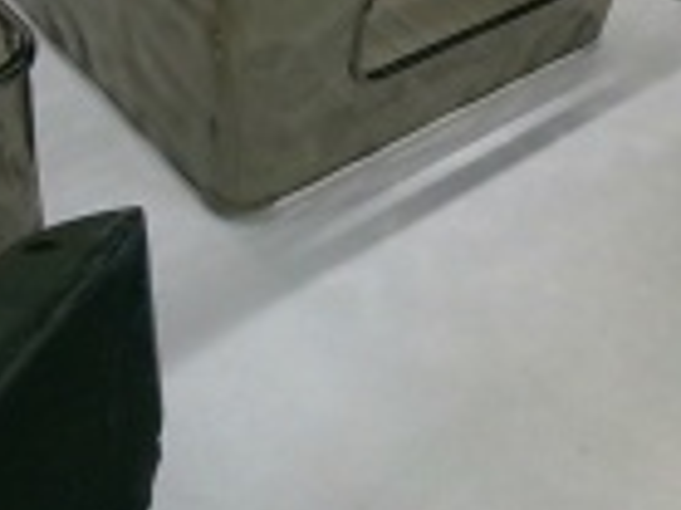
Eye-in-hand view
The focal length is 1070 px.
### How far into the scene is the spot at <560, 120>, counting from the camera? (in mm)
The spot at <560, 120> sits about 311 mm away.

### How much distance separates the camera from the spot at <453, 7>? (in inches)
13.3 in from the camera.

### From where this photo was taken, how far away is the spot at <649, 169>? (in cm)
It's about 30.1 cm away.

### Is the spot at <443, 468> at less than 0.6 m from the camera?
yes

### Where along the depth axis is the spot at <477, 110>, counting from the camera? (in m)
About 0.308 m from the camera.

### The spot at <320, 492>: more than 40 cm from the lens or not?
no

